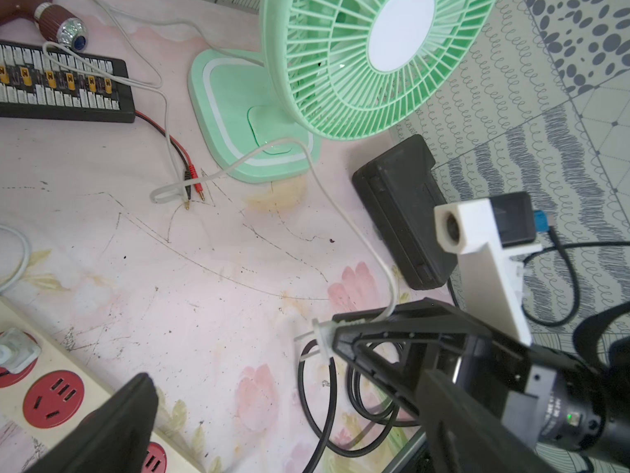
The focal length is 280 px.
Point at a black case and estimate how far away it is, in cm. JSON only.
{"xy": [396, 187], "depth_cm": 46.7}
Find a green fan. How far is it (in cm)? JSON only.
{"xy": [363, 50], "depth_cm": 23.0}
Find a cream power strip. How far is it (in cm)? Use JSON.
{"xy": [47, 397], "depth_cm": 21.3}
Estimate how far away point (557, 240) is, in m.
0.486
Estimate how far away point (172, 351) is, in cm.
29.2
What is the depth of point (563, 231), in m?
0.480
